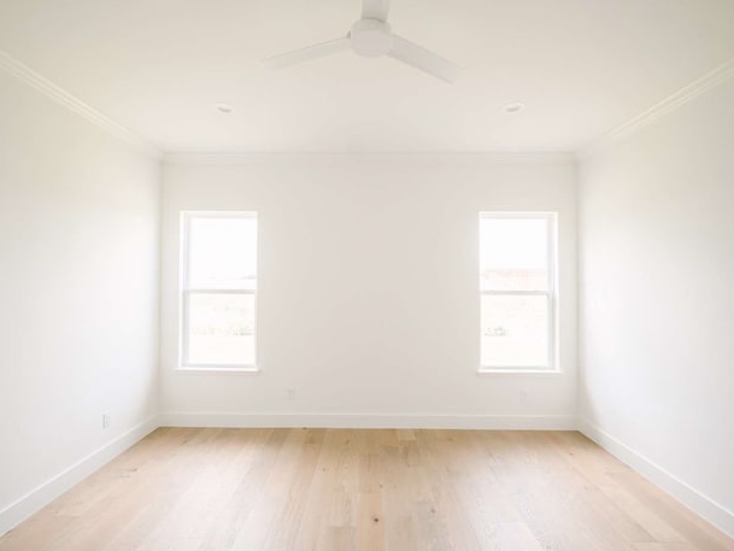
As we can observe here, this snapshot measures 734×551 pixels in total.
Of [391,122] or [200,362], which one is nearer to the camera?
[391,122]

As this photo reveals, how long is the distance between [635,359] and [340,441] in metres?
2.57

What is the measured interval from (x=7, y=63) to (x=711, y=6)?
12.2ft

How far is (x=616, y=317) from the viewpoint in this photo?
3.56m

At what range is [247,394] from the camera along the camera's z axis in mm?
4148

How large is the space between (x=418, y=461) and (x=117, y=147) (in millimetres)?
3655

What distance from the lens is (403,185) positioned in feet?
13.8

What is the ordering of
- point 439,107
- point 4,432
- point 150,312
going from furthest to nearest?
1. point 150,312
2. point 439,107
3. point 4,432

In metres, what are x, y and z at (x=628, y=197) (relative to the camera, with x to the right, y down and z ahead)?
(2.15, -0.65, 3.43)

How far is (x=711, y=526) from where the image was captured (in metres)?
2.53

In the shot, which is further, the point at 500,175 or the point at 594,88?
the point at 500,175

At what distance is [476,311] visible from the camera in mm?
4183

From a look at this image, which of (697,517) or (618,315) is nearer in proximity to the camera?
(697,517)

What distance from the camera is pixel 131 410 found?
3682 mm

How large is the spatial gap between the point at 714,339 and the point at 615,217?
1.34m

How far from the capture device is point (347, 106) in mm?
3037

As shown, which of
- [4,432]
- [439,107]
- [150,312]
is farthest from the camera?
[150,312]

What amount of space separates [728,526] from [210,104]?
4.30m

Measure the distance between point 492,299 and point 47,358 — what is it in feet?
12.4

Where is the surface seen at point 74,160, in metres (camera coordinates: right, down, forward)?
(-2.14, -0.83, 2.96)

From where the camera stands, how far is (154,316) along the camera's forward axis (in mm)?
4094

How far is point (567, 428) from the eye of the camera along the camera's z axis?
163 inches

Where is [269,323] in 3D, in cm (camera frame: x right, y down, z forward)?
(-99, 49, 416)
